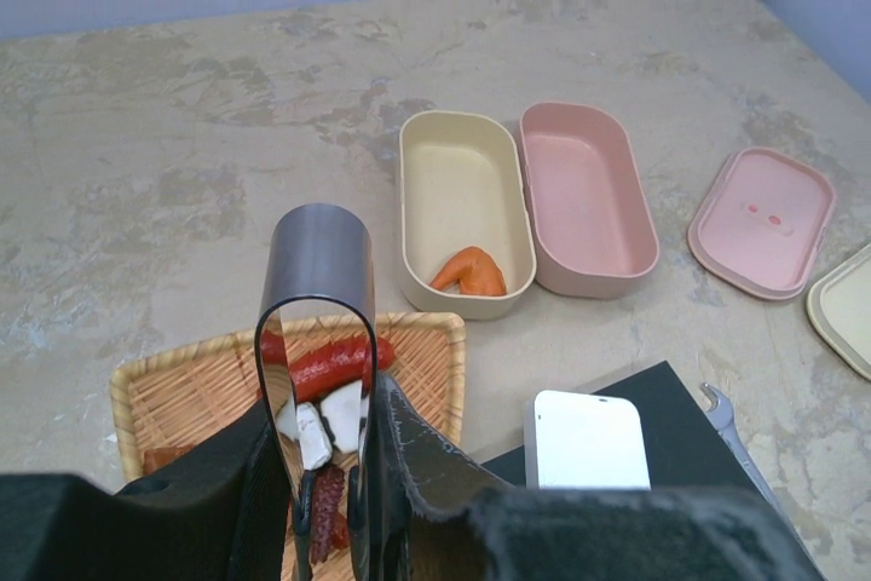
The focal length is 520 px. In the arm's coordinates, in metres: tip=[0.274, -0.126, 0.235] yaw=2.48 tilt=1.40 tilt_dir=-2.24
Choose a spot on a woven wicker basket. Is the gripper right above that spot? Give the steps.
Woven wicker basket: at (182, 390)
Spot straight below the gripper: (329, 503)
Error right in the picture: about -0.098 m
Error up in the picture: about 0.068 m
Picture right, in the arm's axes = (cos(yaw), sin(yaw)) = (cos(2.48), sin(2.48)) = (-0.789, 0.614)
Picture up, in the arm's axes = (-sin(yaw), cos(yaw)) = (-0.614, -0.789)
Move = error right * picture right + error up * picture up = -0.098 * (-0.789, 0.614) + 0.068 * (-0.614, -0.789) = (0.036, -0.114) m
Target = tip + move = (0.274, -0.126) + (0.036, -0.114) = (0.310, -0.240) m
Distance to move = sqrt(0.036^2 + (-0.114)^2) = 0.120 m
Lined up (within 0.02 m)? 0.120 >= 0.02, so no
